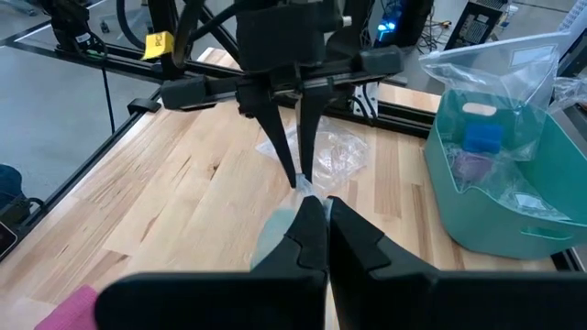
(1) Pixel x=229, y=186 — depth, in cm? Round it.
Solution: That's 47 centimeters.
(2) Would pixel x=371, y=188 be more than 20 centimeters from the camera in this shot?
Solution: yep
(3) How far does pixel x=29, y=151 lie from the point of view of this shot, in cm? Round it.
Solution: 136 centimeters, roughly.
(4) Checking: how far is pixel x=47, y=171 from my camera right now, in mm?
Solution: Maybe 1302 millimeters.
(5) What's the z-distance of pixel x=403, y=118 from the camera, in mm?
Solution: Its depth is about 644 millimeters.
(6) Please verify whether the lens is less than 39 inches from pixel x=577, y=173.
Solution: yep
